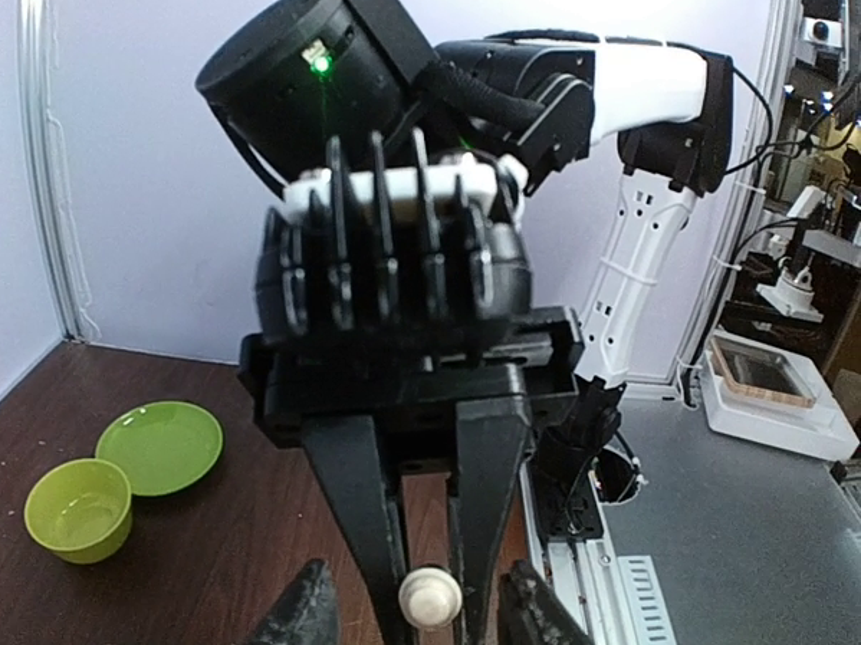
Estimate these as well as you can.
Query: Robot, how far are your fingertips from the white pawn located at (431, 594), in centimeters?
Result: Measured at the fingertips, my distance to the white pawn located at (431, 594) is 0.7 cm.
